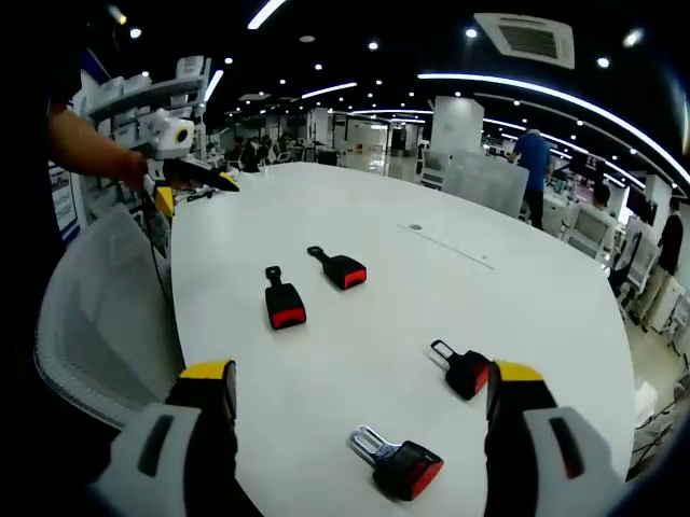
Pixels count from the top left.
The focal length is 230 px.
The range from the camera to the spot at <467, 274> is 17 inches.
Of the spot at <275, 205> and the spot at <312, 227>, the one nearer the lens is the spot at <312, 227>.
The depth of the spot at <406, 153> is 216 inches.
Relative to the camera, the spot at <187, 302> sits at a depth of 12 inches.
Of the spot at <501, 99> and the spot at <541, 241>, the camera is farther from the spot at <501, 99>.
